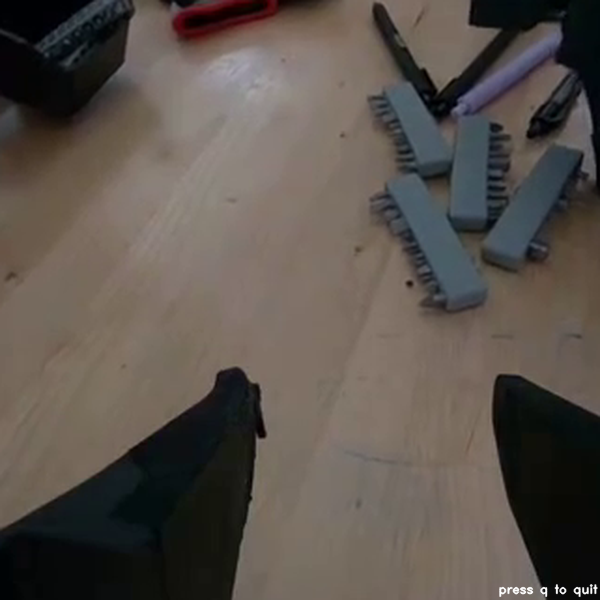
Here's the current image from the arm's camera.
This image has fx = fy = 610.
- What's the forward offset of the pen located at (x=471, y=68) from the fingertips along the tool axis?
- 29.7 cm
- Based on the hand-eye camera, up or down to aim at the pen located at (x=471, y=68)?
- up
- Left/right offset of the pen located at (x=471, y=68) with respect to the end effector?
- right by 8.3 cm
